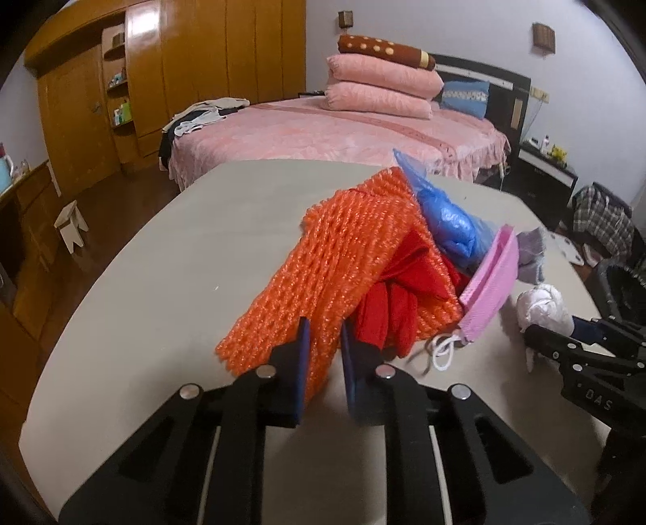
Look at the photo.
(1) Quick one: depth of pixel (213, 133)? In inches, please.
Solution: Approximately 32.5 in.
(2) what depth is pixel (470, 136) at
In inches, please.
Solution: The camera is 40.3 in from pixel (470, 136).
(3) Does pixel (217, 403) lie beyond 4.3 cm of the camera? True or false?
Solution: true
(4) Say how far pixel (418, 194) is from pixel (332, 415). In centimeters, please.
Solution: I'd say 17.4 cm.
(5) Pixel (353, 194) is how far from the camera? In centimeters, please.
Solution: The depth is 17.9 cm.
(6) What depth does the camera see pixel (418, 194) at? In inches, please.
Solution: That's 7.5 in.
